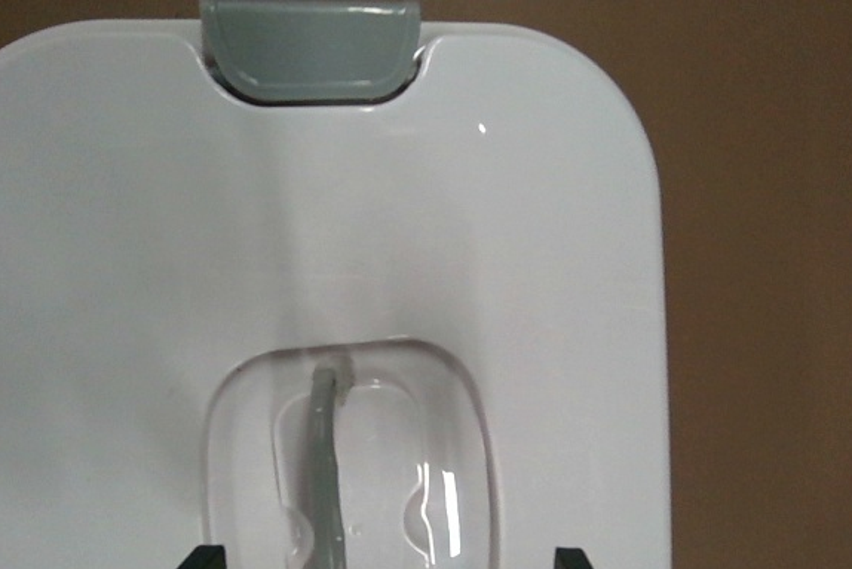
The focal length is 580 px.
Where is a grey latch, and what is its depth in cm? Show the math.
Position in the image: (278, 51)
Edges: (205, 51), (414, 51)
Size in the image = 414 − 205 = 209 px
True size ≈ 6.2 cm
Depth = focal length × true size ÷ size in the image = 580 × 6.2 ÷ 209 = 17.2 cm
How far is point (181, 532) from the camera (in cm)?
18.3
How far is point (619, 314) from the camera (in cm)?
20.2
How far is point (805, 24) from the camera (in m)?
0.376
